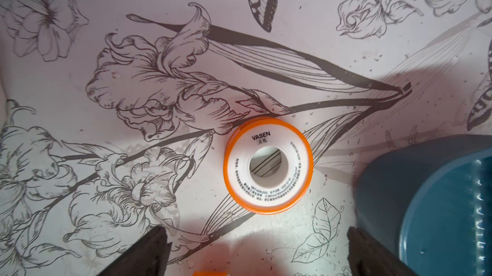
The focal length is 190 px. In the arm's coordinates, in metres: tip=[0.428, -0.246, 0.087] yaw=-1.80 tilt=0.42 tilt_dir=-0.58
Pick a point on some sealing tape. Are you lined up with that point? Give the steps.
Sealing tape: pixel (266, 195)
Spot straight below the gripper: (249, 196)
Offset right in the picture ≈ 0.014 m
Offset up in the picture ≈ -0.001 m
Picture right, in the arm's axes = (cos(yaw), sin(yaw)) = (cos(-1.80), sin(-1.80)) = (-0.227, -0.974)
Picture up, in the arm's axes = (-sin(yaw), cos(yaw)) = (0.974, -0.227)
Move = offset right × picture right + offset up × picture up = 0.014 × (-0.227, -0.974) + (-0.001) × (0.974, -0.227) = (-0.004, -0.013) m
Target = tip + move = (0.428, -0.246) + (-0.004, -0.013) = (0.424, -0.259) m
Length of the move = √((-0.004)² + (-0.013)²) = 0.014 m
Lined up (within 0.02 m)? 0.014 < 0.02, so yes
